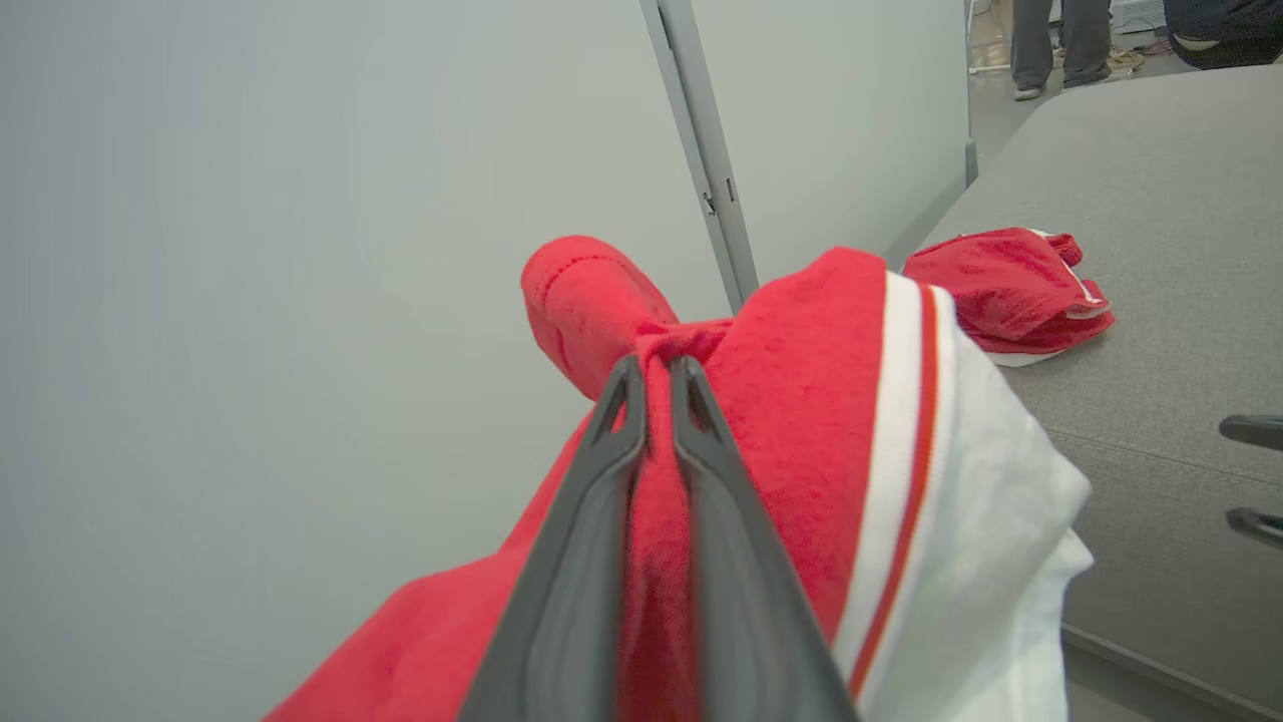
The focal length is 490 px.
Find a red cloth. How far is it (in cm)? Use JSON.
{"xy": [1030, 309], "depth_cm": 39.8}
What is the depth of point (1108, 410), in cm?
37.6
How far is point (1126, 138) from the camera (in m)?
0.697
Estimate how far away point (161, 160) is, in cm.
31.1
